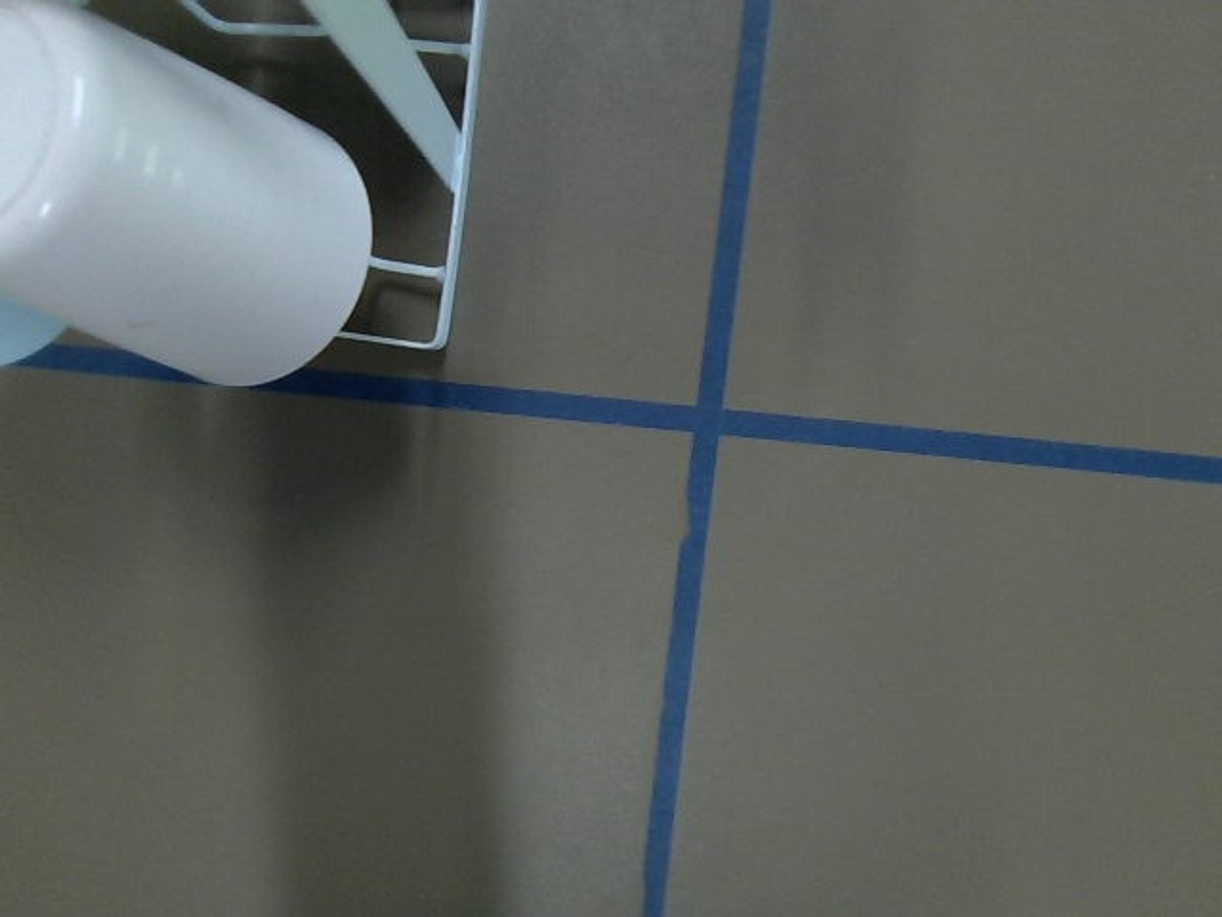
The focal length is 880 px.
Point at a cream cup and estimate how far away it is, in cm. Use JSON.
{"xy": [163, 213], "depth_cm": 18.0}
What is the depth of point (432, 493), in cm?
33.2
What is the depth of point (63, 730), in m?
0.337
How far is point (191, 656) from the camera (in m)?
0.336
